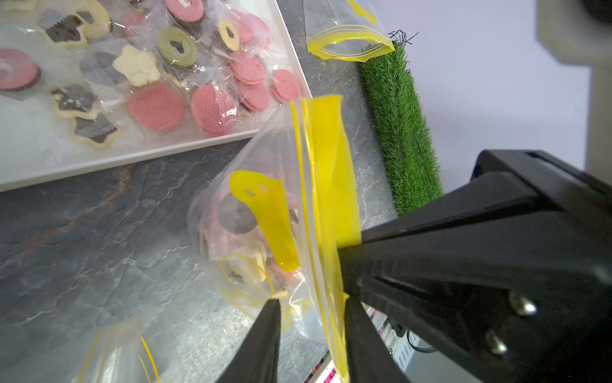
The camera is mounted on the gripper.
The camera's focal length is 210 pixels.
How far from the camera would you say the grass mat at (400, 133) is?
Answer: 41.0 cm.
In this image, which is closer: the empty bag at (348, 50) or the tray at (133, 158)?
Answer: The tray.
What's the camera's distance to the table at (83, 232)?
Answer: 16.6 cm.
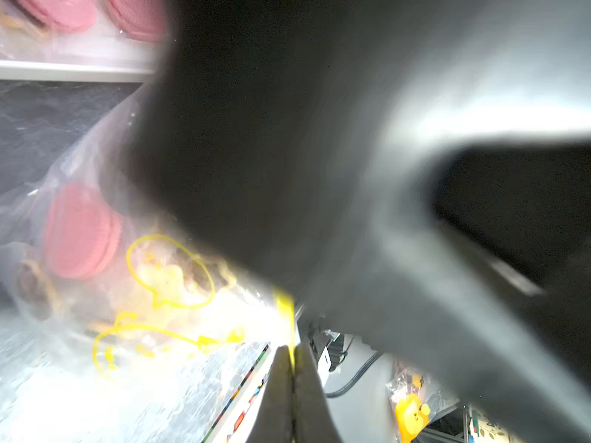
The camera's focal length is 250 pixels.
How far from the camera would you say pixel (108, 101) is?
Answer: 17.6 cm.
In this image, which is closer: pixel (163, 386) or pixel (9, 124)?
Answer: Pixel (9, 124).
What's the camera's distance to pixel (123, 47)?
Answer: 17.9 cm.
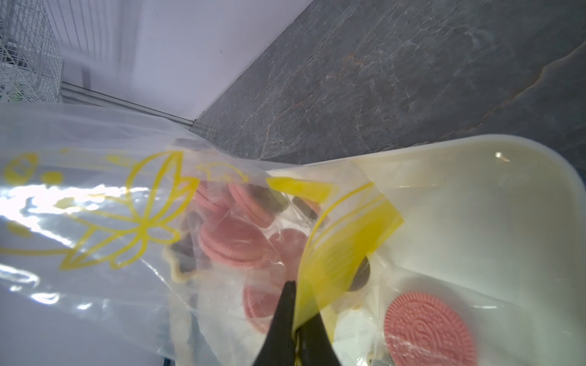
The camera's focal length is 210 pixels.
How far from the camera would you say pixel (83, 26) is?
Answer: 36.0 cm.
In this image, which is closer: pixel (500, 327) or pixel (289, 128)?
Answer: Pixel (500, 327).
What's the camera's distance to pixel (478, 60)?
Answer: 12.4 cm.
